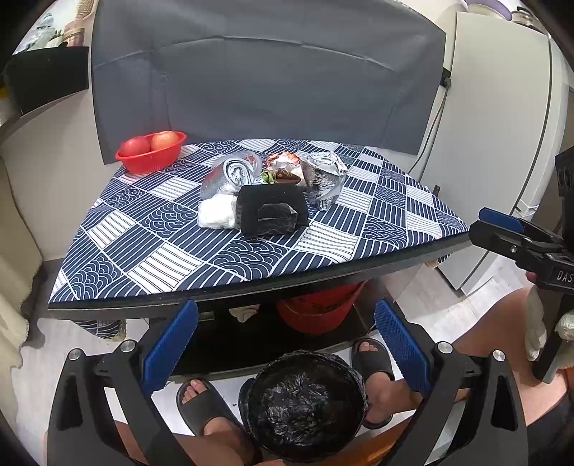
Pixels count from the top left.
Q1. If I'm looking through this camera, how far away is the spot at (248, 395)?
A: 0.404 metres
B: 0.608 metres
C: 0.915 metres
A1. A

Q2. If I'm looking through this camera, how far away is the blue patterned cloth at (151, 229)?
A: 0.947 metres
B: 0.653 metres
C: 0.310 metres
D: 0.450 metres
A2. C

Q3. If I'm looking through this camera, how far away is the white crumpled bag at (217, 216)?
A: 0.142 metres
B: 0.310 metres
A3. B

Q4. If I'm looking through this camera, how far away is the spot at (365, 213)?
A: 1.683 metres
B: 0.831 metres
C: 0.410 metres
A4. C

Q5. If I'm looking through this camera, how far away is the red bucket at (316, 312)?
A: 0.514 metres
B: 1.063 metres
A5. A

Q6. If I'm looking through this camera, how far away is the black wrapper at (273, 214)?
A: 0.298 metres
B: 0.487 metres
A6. A

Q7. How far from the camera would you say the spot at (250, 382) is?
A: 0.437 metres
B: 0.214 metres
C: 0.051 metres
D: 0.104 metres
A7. A

